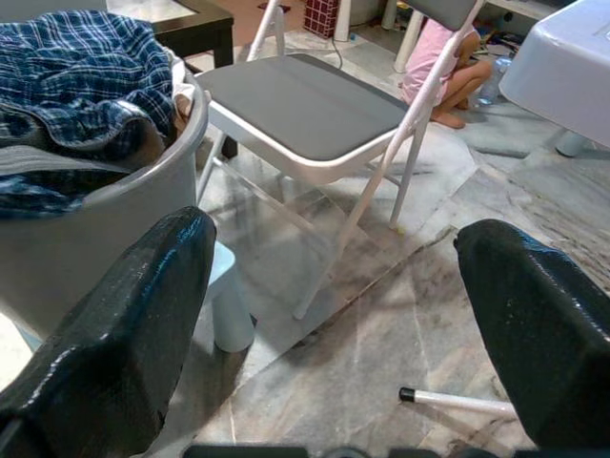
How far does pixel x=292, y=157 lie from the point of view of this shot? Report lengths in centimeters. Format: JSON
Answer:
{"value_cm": 63.9}
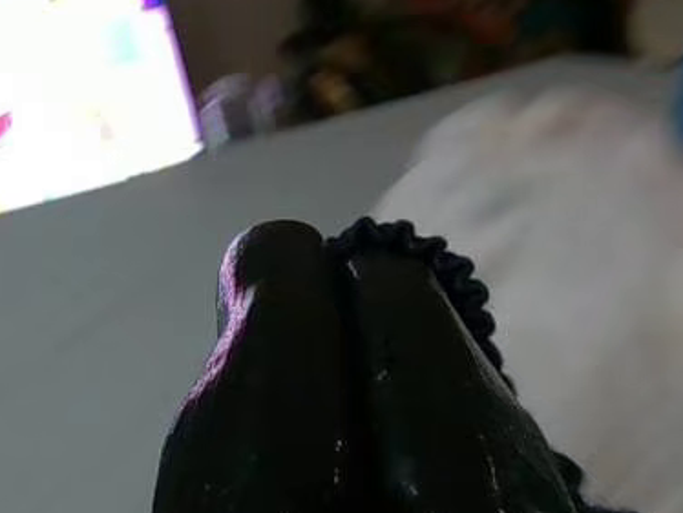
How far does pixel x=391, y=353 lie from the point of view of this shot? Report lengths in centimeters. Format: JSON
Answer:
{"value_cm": 7.0}
